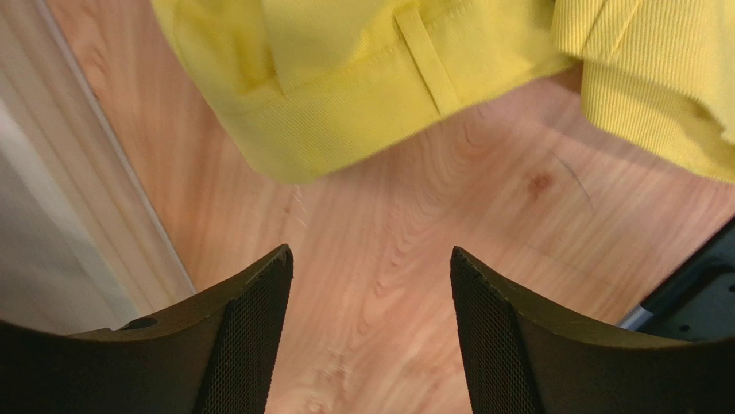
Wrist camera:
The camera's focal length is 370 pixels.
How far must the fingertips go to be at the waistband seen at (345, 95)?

Approximately 8.1 centimeters.

